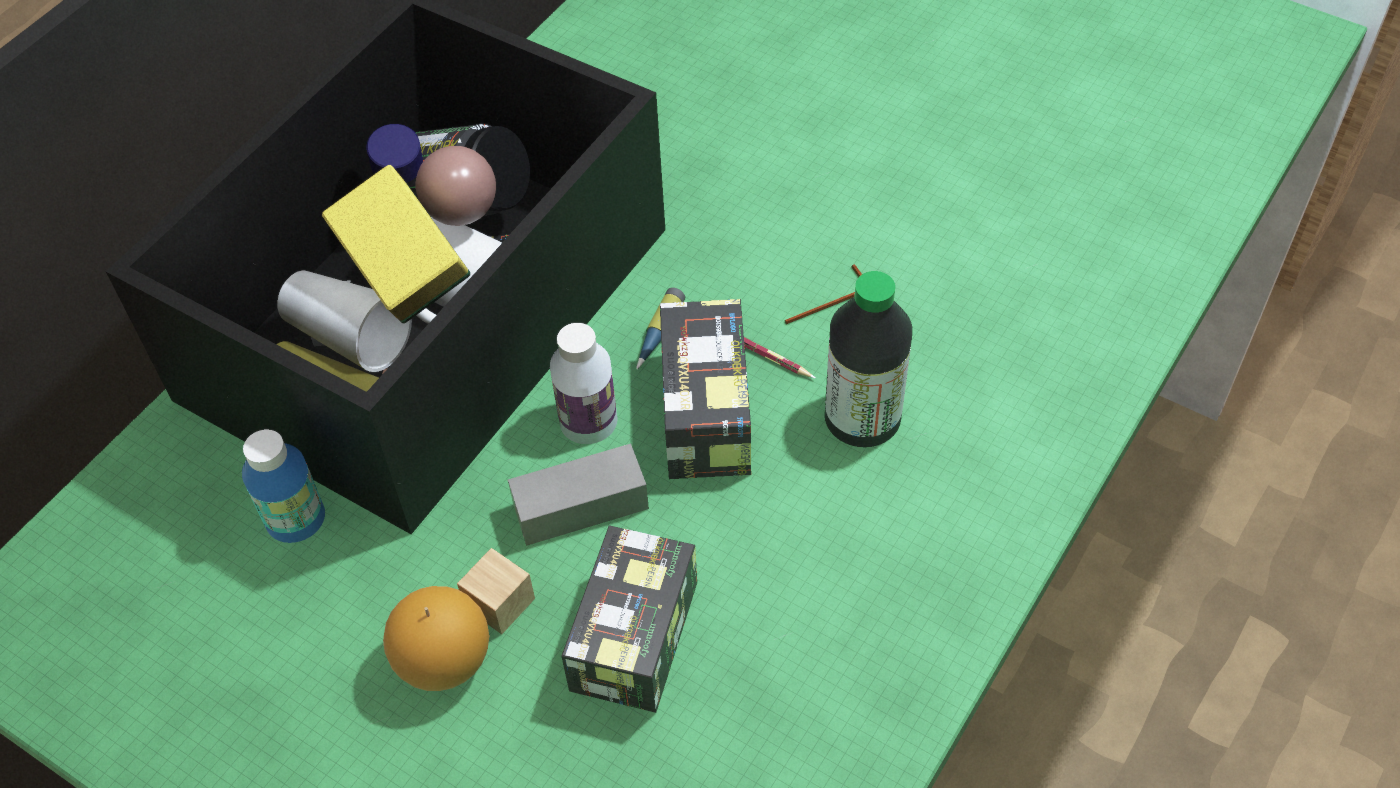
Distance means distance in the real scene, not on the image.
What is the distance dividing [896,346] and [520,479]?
0.313 meters

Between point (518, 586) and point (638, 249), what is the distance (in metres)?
0.365

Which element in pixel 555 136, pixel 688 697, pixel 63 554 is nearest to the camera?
pixel 688 697

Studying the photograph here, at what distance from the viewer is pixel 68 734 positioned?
1.159 meters

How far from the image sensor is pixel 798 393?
132.6 centimetres

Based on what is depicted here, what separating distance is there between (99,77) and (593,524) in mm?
618

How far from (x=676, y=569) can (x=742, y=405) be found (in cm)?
15.0

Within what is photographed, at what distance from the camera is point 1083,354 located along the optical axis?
134.2cm

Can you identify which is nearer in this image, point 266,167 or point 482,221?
point 266,167

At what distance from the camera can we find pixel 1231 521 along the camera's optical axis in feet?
6.651

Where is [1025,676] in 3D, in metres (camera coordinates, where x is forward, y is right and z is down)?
(1.906, 0.397, 0.345)

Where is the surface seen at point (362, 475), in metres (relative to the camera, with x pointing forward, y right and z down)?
(1.217, -0.263, 0.063)

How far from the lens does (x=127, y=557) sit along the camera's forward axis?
49.14 inches

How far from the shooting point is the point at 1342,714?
6.120ft

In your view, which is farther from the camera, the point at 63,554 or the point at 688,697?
the point at 63,554

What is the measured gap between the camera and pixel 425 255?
1227mm

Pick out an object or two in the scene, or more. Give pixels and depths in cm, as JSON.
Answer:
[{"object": "block", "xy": [578, 494], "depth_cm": 122.8}, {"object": "ball", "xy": [455, 185], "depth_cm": 128.0}]

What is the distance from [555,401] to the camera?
128.6cm
